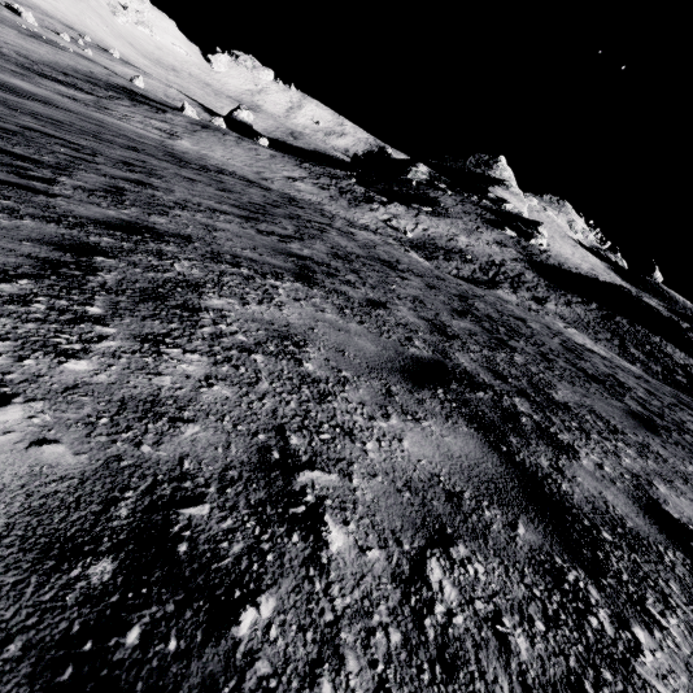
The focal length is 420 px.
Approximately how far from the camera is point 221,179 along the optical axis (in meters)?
15.4

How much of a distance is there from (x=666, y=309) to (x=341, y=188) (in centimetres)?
3103

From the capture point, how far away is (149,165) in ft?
34.7

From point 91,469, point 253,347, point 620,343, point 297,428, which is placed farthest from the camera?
point 620,343

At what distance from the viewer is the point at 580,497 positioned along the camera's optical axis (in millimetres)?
2470

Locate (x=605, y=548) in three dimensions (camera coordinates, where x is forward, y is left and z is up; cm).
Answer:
(200, -126, -97)

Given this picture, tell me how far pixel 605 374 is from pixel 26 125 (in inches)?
527

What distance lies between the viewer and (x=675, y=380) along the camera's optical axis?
2025 cm

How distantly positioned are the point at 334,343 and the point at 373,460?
1529 millimetres

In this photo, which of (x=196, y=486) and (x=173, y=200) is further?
(x=173, y=200)

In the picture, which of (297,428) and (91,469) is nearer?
(91,469)

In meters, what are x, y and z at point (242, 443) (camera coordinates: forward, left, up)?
(1.49, 0.37, -0.34)

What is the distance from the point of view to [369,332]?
13.6 feet

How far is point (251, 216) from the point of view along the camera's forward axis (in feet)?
31.7

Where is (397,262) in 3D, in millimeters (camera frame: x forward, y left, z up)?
(14080, -1775, 2897)

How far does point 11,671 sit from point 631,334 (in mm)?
31707

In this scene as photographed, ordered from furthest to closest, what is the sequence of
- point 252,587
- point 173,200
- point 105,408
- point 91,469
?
point 173,200, point 105,408, point 91,469, point 252,587

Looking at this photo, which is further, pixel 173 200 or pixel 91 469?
pixel 173 200

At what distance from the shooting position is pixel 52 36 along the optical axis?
177ft

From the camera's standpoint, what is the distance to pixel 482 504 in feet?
6.11

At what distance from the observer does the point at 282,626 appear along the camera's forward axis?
3.07 feet

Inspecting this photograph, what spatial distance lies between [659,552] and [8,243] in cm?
382

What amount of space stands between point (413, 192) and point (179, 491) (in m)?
55.4
